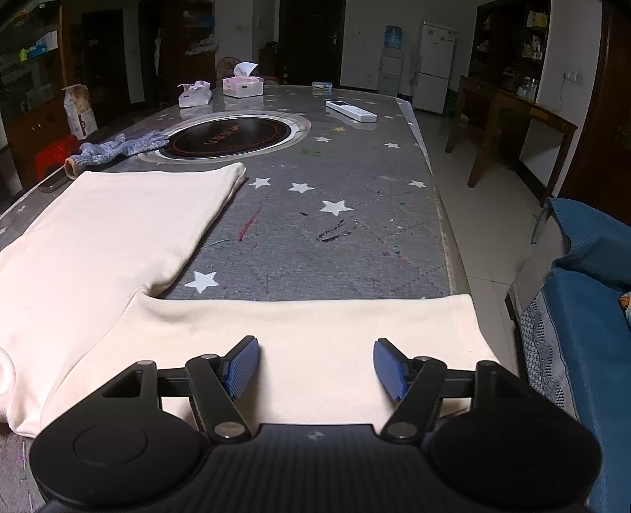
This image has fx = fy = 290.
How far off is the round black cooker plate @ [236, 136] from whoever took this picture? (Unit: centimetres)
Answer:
It's about 45.6 centimetres away.
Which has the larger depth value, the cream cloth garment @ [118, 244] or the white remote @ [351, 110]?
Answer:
The white remote is further.
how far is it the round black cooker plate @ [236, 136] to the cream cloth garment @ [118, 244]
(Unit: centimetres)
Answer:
Approximately 31.9 centimetres.
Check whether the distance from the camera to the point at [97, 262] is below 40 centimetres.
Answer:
yes
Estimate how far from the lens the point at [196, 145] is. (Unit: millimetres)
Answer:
I'd estimate 426 millimetres.
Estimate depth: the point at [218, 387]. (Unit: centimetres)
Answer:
About 7.6 centimetres from the camera.
